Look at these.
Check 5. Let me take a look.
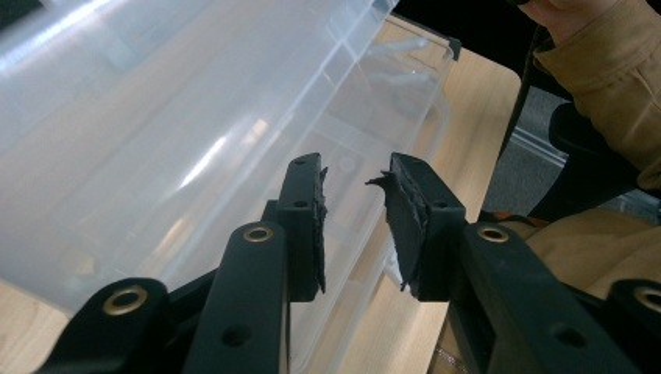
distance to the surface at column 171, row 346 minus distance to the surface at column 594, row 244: -12.3 inches
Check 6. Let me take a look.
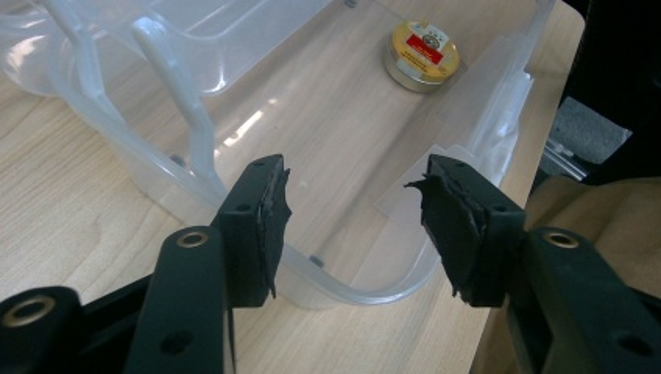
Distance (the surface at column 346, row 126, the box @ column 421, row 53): 4.1 inches
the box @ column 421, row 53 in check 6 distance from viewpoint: 12.2 inches
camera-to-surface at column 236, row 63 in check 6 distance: 11.3 inches
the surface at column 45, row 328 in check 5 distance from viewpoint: 12.0 inches
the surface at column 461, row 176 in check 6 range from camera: 3.8 inches
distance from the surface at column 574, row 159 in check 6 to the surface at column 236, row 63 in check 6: 58.2 inches
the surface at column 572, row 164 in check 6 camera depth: 51.9 inches
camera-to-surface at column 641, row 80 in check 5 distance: 12.8 inches
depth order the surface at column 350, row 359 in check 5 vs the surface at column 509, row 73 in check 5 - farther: the surface at column 509, row 73 in check 5
